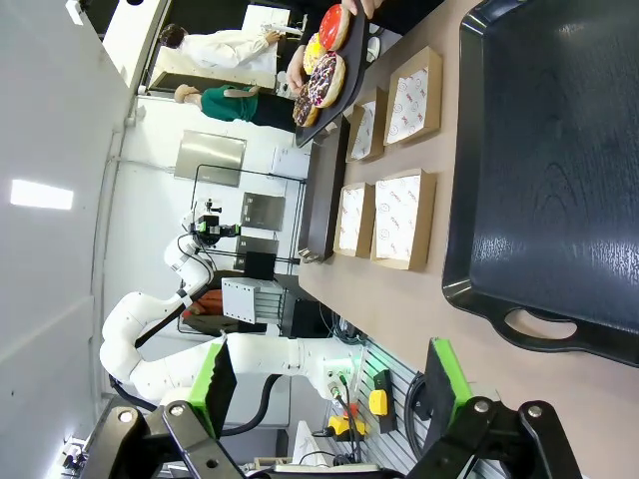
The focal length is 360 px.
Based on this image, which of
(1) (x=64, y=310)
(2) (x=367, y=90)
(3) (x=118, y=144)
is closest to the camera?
(2) (x=367, y=90)

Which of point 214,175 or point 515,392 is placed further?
point 214,175

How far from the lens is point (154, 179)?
13.317ft

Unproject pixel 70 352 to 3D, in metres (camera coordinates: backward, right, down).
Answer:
(-2.979, -2.565, 1.076)

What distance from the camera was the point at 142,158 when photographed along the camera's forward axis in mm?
3984

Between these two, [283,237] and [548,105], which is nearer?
[548,105]

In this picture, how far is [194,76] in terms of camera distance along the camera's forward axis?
425.5 centimetres

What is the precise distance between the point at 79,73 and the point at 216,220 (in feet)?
8.288

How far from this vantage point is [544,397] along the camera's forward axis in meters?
0.270

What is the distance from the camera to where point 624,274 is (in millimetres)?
209

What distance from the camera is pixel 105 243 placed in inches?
153.30

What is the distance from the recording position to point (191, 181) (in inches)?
165.12

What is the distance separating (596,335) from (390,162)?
491 millimetres

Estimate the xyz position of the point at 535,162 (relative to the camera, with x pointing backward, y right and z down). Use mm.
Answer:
(-311, 214, -85)

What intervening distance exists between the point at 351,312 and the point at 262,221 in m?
3.874

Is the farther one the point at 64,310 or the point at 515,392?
the point at 64,310

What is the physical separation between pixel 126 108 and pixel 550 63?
4562 millimetres

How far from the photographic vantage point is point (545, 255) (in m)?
0.292

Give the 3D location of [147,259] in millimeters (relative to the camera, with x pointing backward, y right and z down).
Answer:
(-4119, -2137, 150)

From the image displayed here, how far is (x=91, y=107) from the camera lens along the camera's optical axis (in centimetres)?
274.3

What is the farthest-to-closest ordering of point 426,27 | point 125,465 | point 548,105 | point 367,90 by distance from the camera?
1. point 367,90
2. point 426,27
3. point 548,105
4. point 125,465

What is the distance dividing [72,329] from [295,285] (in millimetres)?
2676

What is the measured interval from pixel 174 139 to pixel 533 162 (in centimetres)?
445.0
